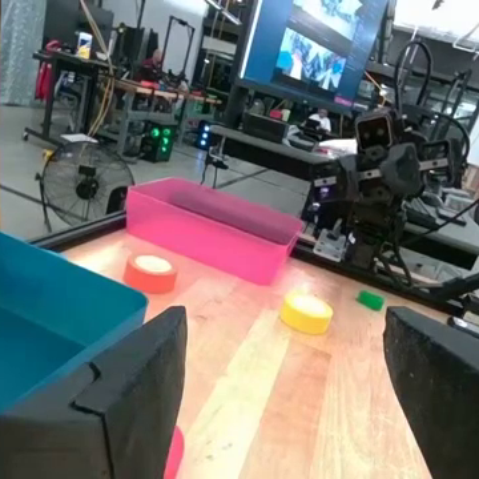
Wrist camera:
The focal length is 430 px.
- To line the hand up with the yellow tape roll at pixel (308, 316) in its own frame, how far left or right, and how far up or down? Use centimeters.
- Shift 6.7 cm to the right and 19.8 cm down.
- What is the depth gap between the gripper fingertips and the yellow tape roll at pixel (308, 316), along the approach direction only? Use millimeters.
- 354 mm in the pointing direction.
